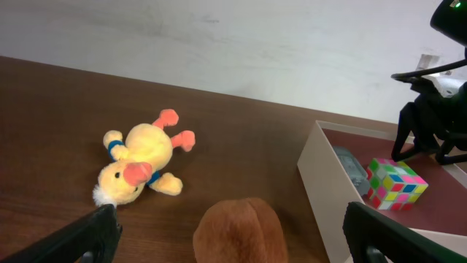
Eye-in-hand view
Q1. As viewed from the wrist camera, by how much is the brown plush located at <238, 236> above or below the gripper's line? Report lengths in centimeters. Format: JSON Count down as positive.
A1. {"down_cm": 8.5}

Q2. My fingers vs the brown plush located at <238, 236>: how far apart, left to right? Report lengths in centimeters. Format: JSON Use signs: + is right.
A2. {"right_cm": 0.4}

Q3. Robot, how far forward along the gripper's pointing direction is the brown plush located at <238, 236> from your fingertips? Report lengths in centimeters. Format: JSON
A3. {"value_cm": 6.1}

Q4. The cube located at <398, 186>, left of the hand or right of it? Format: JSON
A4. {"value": "right"}

